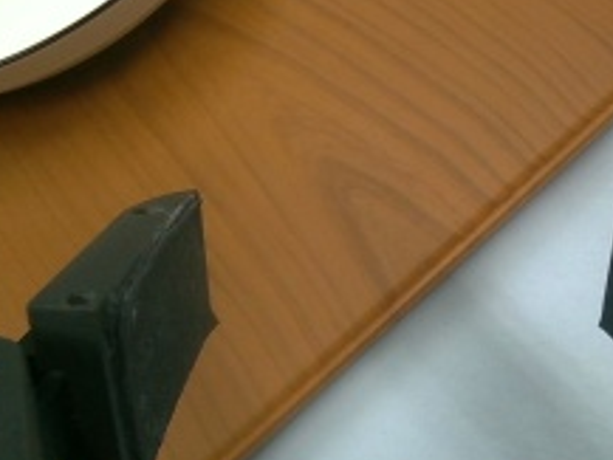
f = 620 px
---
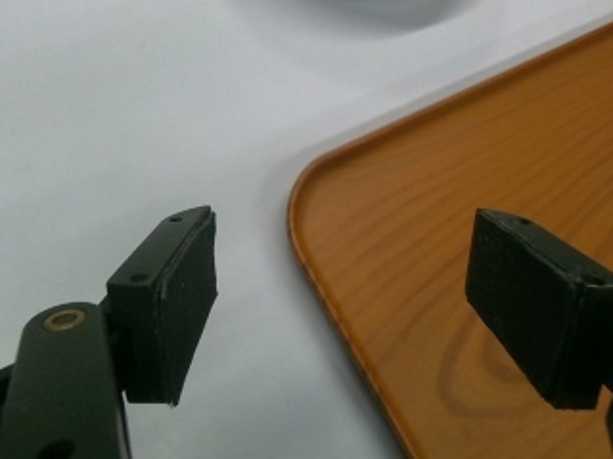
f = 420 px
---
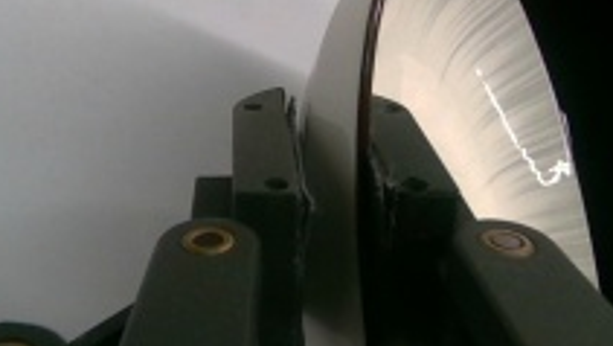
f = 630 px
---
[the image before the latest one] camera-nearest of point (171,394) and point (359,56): Point (171,394).
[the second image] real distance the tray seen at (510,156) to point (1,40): 24.7 centimeters.
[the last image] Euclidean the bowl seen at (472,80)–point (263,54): 7.6 centimeters.
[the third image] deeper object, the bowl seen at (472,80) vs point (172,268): The bowl seen at (472,80).
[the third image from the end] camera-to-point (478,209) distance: 15.8 centimeters.
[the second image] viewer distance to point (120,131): 17.8 centimeters.
